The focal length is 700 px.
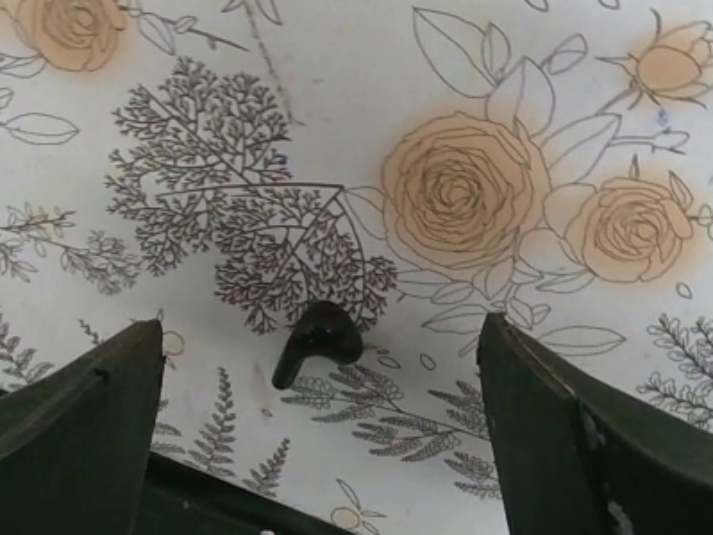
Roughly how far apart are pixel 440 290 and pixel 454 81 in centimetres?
5.2

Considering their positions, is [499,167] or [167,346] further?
[167,346]

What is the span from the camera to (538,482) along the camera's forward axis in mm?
111

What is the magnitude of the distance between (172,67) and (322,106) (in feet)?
0.128

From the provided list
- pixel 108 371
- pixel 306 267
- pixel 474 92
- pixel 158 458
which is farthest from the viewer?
pixel 158 458

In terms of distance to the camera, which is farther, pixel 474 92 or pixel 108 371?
pixel 474 92

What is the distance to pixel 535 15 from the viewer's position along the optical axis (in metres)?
0.157

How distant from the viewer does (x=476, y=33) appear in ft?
0.523

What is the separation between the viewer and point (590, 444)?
0.090 metres

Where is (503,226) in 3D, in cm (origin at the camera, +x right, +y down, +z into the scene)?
(3.6, -1.0, 17.4)

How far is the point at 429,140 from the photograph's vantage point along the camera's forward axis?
0.169 m

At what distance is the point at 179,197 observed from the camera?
0.183m

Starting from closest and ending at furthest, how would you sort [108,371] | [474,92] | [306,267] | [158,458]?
[108,371]
[474,92]
[306,267]
[158,458]

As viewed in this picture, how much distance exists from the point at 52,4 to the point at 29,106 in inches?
1.08

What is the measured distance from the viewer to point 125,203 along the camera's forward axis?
0.185m

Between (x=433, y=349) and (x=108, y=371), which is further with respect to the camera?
(x=433, y=349)

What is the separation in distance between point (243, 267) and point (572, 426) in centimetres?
11.1

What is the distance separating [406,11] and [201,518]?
0.536 ft

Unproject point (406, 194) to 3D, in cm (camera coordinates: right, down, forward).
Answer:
(1.2, -1.8, 17.4)

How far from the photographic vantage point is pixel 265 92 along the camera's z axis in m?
0.170

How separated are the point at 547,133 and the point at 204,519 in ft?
0.511

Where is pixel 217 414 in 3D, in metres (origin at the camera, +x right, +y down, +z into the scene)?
(-0.041, 0.043, 0.204)

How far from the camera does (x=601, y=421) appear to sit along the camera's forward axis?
0.092 m
